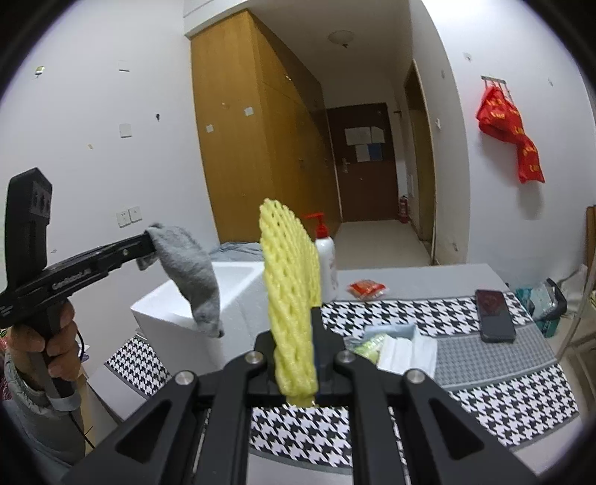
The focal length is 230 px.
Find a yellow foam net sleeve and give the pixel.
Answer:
[291,284]

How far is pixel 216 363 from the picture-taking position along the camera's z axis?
0.767 feet

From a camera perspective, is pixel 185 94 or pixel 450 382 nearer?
pixel 450 382

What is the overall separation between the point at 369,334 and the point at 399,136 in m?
3.842

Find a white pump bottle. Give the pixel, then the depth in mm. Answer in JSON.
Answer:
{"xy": [326, 261], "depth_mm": 478}

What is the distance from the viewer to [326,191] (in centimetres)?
310.2

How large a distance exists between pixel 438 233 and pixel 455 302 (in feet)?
5.793

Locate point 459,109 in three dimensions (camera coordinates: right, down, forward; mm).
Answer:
(953, -856, 894)

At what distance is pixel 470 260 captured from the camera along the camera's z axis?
116.8cm

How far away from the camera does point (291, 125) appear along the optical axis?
187.2cm

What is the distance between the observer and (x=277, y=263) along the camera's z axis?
10.1 centimetres

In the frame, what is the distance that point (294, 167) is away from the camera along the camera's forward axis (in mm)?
1911

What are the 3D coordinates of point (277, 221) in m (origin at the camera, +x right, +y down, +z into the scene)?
(-0.012, -0.018, 0.125)

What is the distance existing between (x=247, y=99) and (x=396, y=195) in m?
3.057

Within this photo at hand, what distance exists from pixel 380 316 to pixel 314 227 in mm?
2021

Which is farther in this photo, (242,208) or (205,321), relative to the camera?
(242,208)

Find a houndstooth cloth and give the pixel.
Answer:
(503, 396)

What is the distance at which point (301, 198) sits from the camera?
2.077 meters

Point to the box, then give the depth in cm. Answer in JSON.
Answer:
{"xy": [238, 295], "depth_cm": 28.1}

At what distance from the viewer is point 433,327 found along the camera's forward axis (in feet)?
1.186

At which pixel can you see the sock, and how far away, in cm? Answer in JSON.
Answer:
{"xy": [190, 276], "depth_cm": 18.7}

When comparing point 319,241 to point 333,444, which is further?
point 319,241

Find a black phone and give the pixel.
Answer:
(494,313)
